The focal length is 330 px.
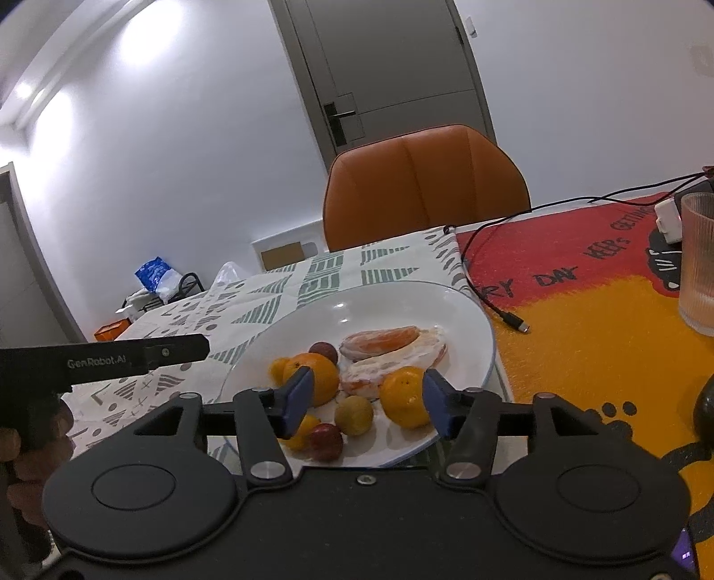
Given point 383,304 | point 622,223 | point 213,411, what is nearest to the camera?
point 213,411

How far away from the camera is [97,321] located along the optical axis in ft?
6.938

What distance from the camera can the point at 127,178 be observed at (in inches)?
63.60

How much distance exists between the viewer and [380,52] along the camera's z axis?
4.321ft

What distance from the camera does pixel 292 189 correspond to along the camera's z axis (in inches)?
65.23

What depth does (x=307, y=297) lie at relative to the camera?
0.416 meters

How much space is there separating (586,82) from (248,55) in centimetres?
154.8

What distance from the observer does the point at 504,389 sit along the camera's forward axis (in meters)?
0.201

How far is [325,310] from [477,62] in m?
1.596

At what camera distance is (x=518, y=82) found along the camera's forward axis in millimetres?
984

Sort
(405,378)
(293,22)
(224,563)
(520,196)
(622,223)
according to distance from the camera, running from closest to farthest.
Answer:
(224,563) → (405,378) → (622,223) → (520,196) → (293,22)

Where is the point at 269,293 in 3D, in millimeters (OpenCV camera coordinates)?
(-141, -1, 473)

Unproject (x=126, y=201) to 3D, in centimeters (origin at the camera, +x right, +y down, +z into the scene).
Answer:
(-155.3, -59.8, 168.5)

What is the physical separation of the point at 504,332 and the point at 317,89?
62.93 inches

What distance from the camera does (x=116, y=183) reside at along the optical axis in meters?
1.625

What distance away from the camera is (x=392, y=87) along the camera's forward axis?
1.399 m

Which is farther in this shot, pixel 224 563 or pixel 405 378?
pixel 405 378

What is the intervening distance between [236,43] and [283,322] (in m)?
1.771

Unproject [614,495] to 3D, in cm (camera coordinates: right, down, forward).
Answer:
(4.5, 3.7, 3.9)

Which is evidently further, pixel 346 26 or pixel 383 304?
pixel 346 26

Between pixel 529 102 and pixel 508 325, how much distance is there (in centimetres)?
113.4

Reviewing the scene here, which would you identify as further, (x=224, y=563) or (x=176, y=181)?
(x=176, y=181)

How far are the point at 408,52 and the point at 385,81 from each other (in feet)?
0.651
